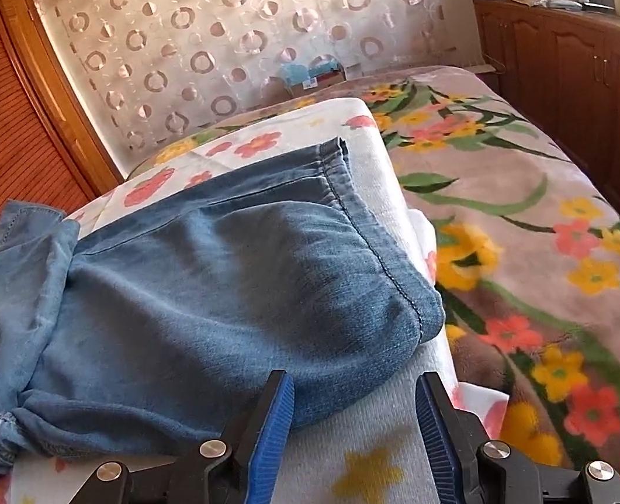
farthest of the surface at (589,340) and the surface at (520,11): the surface at (520,11)
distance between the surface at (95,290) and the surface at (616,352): 598 millimeters
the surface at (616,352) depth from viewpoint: 337 millimeters
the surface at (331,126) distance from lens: 411 millimeters
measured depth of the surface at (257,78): 1935 millimeters
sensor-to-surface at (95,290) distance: 294 millimeters
